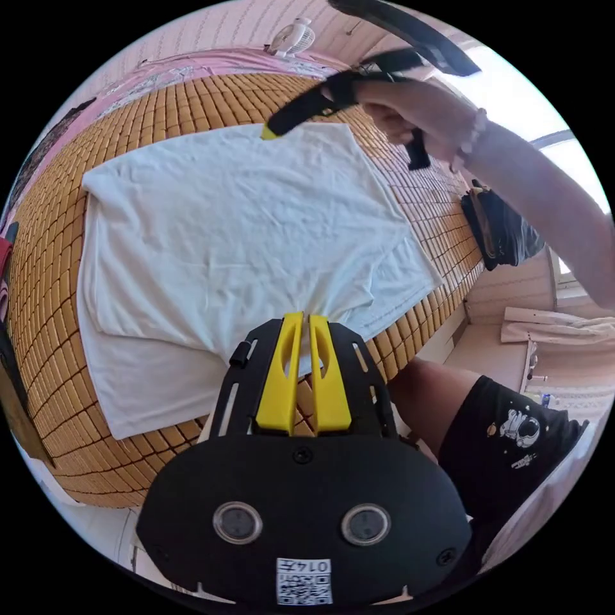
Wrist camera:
**What is the depth value of the white short-sleeve shirt at [237, 224]? Tell me briefly.**
166 mm or so.

**Quick one: the point at [293, 296] or the point at [282, 410], which is farther out from the camera? Tell me briefly.**
The more distant is the point at [293, 296].

**What is the true 3D distance from the white short-sleeve shirt at [237, 224] to the point at [229, 301]? Tell me briefly.**
Around 82 mm, point to point.

**Hey, which is nearer the camera, the point at [430, 286] or the point at [362, 303]? Tell me briefly.**
The point at [362, 303] is in front.

